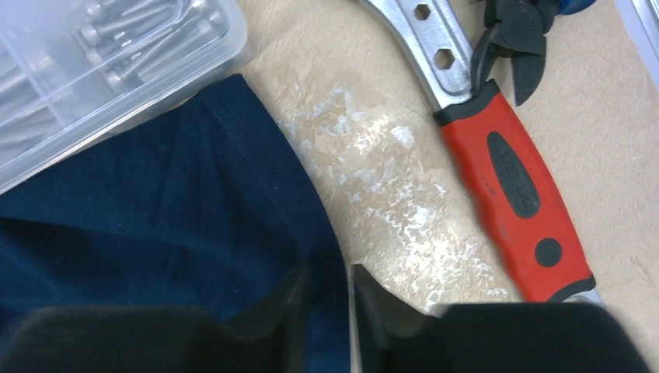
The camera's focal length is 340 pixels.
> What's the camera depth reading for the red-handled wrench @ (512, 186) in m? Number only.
0.143
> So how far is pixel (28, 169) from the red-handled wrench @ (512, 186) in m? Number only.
0.204
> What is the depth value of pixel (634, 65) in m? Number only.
0.152
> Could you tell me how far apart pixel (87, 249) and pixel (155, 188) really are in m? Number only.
0.042
